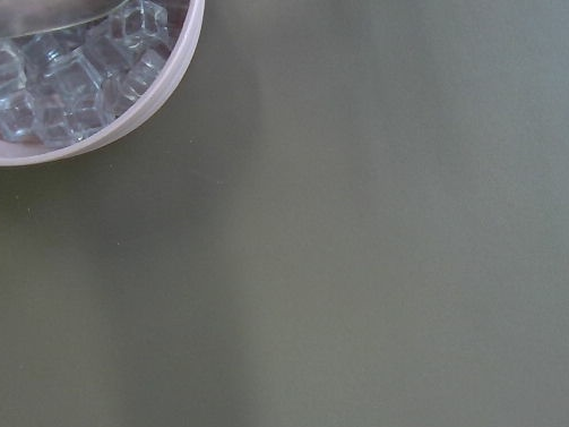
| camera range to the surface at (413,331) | 34.1cm |
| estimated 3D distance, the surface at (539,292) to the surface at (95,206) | 30.0cm |
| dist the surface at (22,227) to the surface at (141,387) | 13.8cm |
